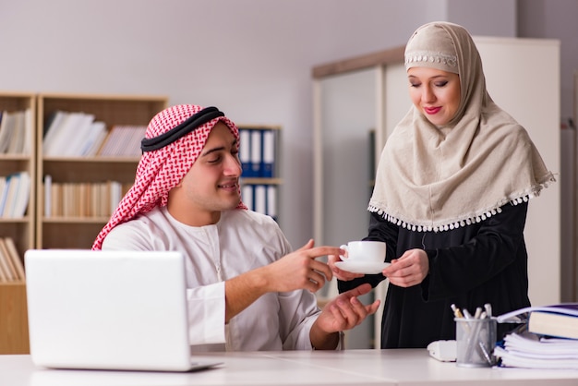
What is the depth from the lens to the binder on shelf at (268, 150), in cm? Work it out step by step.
Edge pixels: (269, 130), (267, 177)
True size across the line of sight ≈ 31.9 cm
Size in pixels = sqrt((269 - 267)^2 + (177 - 130)^2) = 47 px
Focal length ≈ 900 px
Distance = focal length * true size / size in pixels = 900 * 31.9 / 47 = 610.9 cm
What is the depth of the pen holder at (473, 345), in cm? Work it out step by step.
Edge pixels: (476, 318), (476, 367)
True size across the line of sight ≈ 10.1 cm
Size in pixels = 367 - 318 = 49 px
Distance = focal length * true size / size in pixels = 900 * 10.1 / 49 = 185.5 cm
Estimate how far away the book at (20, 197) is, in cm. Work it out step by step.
Edge pixels: (27, 172), (17, 218)
True size across the line of sight ≈ 28.9 cm
Size in pixels = sqrt((27 - 17)^2 + (218 - 172)^2) = 47 px
Distance = focal length * true size / size in pixels = 900 * 28.9 / 47 = 553.4 cm
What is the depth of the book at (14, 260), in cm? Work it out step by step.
Edge pixels: (7, 237), (24, 279)
True size across the line of sight ≈ 28.2 cm
Size in pixels = sqrt((24 - 7)^2 + (279 - 237)^2) = 45 px
Distance = focal length * true size / size in pixels = 900 * 28.2 / 45 = 564.0 cm
